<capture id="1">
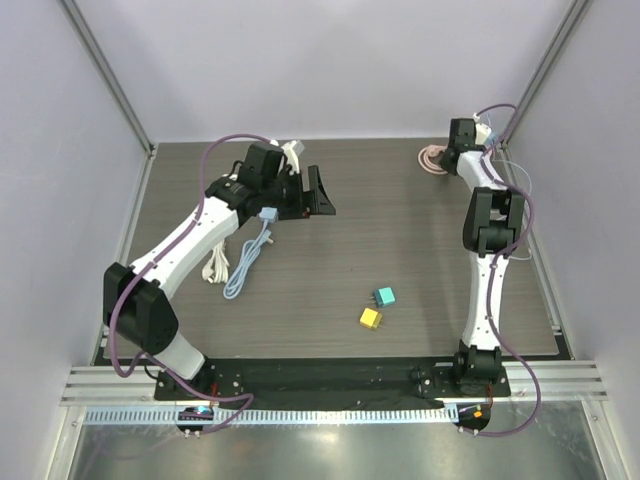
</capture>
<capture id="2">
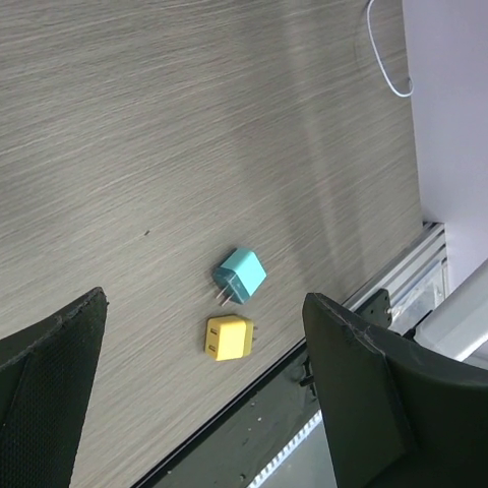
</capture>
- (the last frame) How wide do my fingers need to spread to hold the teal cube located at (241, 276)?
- 49 mm.
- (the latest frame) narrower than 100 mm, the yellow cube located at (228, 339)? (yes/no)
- Yes.
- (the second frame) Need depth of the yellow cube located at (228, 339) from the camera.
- 410 mm.
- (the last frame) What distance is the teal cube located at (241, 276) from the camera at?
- 407 mm.
